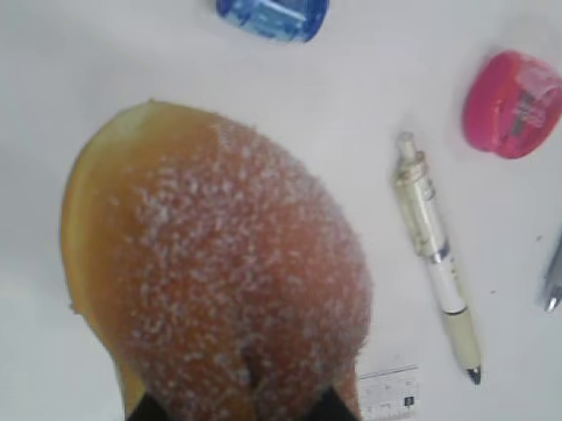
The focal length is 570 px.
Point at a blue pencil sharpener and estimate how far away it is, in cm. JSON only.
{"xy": [284, 20], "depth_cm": 19.4}
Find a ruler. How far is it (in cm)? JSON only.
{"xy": [388, 392], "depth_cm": 29.2}
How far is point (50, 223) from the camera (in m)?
0.22
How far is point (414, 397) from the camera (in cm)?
29.1
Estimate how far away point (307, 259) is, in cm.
9.9
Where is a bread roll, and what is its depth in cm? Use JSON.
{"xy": [218, 276], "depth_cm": 9.1}
